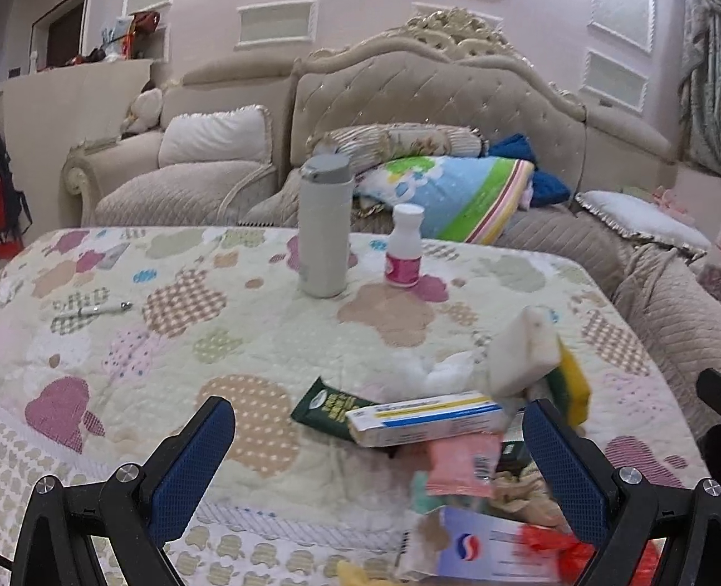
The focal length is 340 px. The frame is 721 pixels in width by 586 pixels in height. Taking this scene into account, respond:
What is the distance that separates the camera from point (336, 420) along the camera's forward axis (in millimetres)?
273

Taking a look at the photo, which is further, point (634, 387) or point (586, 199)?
point (586, 199)

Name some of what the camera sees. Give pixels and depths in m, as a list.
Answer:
- pink packet [465, 460]: 0.215 m
- white card box [490, 552]: 0.150 m
- quilt-covered table [122, 346]: 0.334 m
- yellow sponge [573, 385]: 0.247 m
- dark green wrapper [328, 407]: 0.284 m
- pen [94, 309]: 0.377 m

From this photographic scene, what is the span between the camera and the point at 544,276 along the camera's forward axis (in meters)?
0.530

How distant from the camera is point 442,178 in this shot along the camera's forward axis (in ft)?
3.368

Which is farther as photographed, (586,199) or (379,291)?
(586,199)

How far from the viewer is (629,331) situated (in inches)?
16.53

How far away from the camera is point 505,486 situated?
0.626ft

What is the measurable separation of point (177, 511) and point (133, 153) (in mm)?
1862

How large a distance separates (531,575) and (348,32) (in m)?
2.044

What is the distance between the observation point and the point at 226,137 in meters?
1.501

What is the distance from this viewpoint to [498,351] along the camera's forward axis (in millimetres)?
308

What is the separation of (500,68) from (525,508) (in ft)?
5.820

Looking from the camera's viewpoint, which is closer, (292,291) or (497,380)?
(497,380)

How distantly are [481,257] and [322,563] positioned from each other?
520 mm

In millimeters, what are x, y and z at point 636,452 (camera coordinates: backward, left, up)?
(-240, -285, -162)

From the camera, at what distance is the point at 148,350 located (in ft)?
1.100

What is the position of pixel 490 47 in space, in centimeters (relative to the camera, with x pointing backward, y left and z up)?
(-131.1, -62.9, 124.8)
